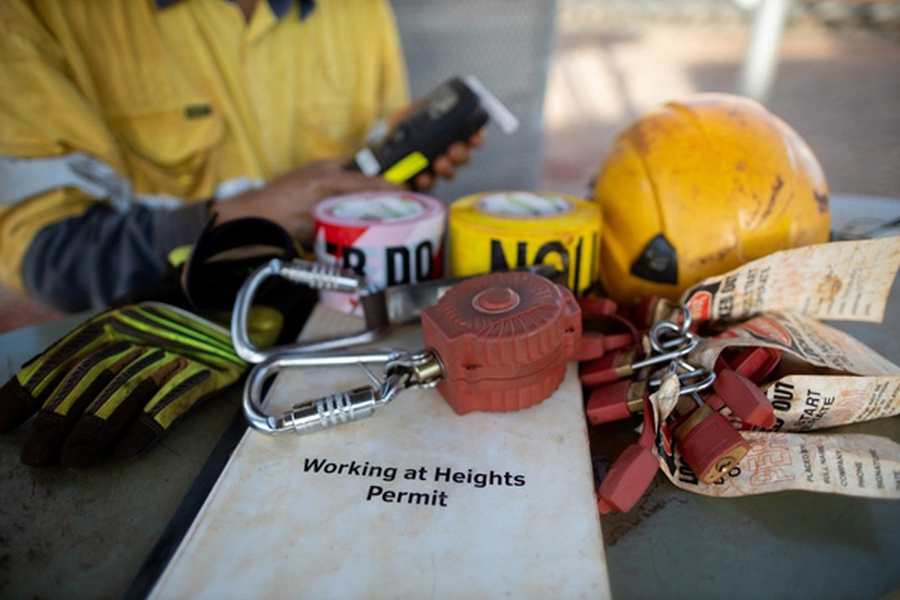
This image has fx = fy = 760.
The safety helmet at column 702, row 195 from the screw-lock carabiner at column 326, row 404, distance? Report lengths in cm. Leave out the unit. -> 33.6
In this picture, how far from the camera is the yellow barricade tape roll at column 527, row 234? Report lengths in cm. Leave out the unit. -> 60.5
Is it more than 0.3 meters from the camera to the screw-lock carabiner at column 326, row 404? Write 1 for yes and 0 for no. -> 1
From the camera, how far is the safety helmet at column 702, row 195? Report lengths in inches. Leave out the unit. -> 23.8
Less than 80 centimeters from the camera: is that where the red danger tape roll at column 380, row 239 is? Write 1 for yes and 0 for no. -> 1
